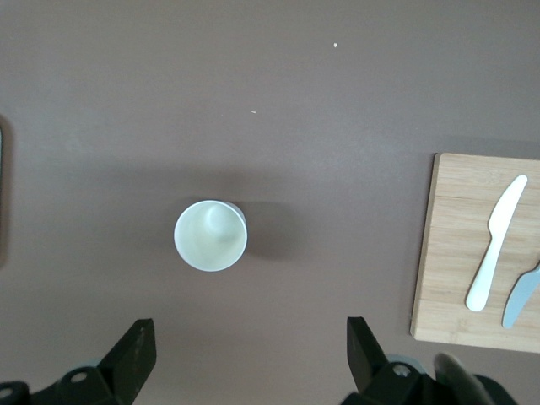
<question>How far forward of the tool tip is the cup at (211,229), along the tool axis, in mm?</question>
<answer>About 266mm</answer>
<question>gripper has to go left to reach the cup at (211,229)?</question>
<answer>Yes</answer>
